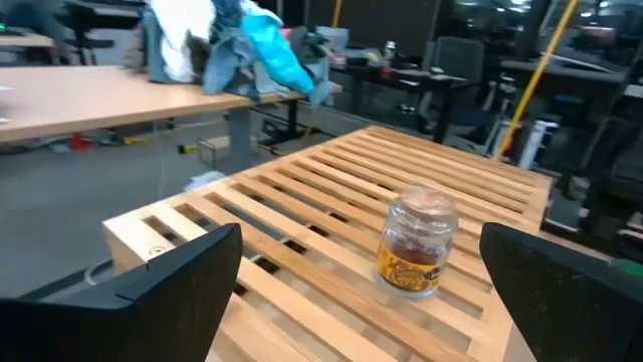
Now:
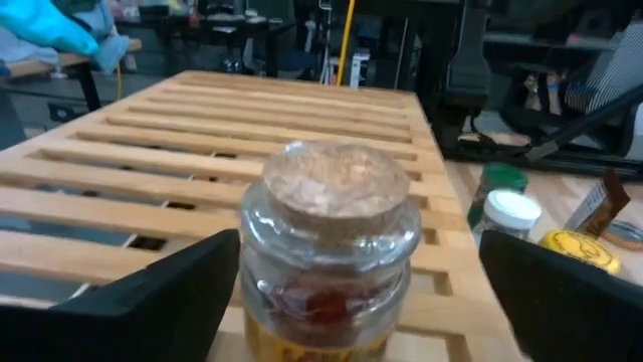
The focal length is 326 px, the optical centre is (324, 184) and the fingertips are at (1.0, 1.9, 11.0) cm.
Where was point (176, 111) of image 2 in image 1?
[361, 152]
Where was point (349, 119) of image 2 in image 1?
[478, 184]
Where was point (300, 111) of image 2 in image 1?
[444, 171]
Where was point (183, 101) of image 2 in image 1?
[367, 147]
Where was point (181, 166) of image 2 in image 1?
[360, 187]
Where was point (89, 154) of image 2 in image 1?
[317, 168]
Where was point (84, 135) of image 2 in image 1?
[315, 157]
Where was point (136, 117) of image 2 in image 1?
[339, 151]
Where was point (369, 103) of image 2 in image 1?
[504, 176]
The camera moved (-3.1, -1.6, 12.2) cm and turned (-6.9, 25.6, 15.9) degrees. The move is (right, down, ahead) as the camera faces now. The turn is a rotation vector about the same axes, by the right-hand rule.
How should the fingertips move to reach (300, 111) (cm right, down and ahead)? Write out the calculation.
In image 1: (444, 171)
Lens distortion: small
With the camera's turn undone = (444, 171) rotated by (6.9, -25.6, -15.9) degrees = (282, 122)
Disparity in x = 282 - 300 = -18 px
Pixels from centre = 282 - 324 = -42 px
Depth = (focal length · move right - pixels from centre · move ahead) / disparity = (326 · (-3.1) - (-42) · 12.2) / (-18) = (-1010.6 - (-512.4)) / (-18) = -498.2 / (-18) = 27.7 cm
Right of the camera = (x - centre x) · depth / focal length = (300 - 324) · 27.7 / 326 = -2.0 cm
Down from the camera = (y - centre y) · depth / focal length = (111 - 184) · 27.7 / 326 = -6.2 cm
From the fingertips = (right, down, depth) - fingertips = (-2.0, -6.2, 27.7) - (1.0, 1.9, 11.0) = (-3.0, -8.1, 16.7) cm
Would closing now pinch that exact spot? no
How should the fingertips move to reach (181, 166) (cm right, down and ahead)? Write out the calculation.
In image 1: (360, 187)
Lens distortion: small
With the camera's turn undone = (360, 187) rotated by (6.9, -25.6, -15.9) degrees = (205, 157)
Disparity in x = 205 - 181 = 24 px
Pixels from centre = 205 - 324 = -119 px
Depth = (focal length · move right - pixels from centre · move ahead) / disparity = (326 · (-3.1) - (-119) · 12.2) / 24 = (-1010.6 - (-1451.8)) / 24 = 441.2 / 24 = 18.4 cm
Right of the camera = (x - centre x) · depth / focal length = (181 - 324) · 18.4 / 326 = -8.1 cm
Down from the camera = (y - centre y) · depth / focal length = (166 - 184) · 18.4 / 326 = -1.0 cm
From the fingertips = (right, down, depth) - fingertips = (-8.1, -1.0, 18.4) - (1.0, 1.9, 11.0) = (-9.1, -2.9, 7.4) cm
Would closing now pinch that exact spot? no
